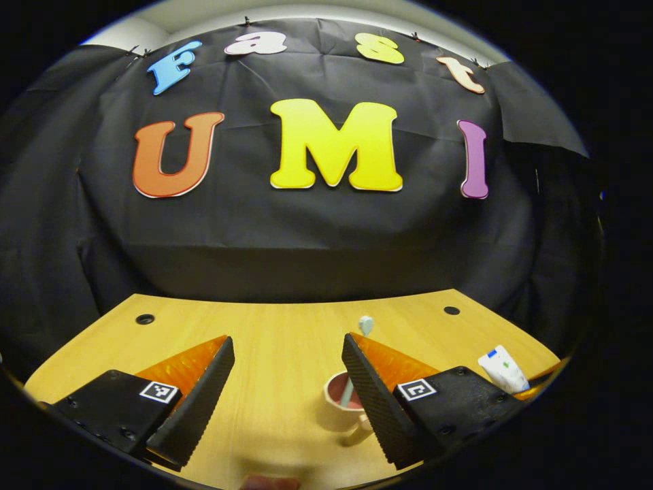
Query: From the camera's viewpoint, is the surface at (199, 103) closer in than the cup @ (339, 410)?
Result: nope
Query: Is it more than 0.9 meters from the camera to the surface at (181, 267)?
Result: nope
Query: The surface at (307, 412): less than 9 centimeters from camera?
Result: nope
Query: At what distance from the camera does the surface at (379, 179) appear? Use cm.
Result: 54.3
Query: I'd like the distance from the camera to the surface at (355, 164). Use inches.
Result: 20.9
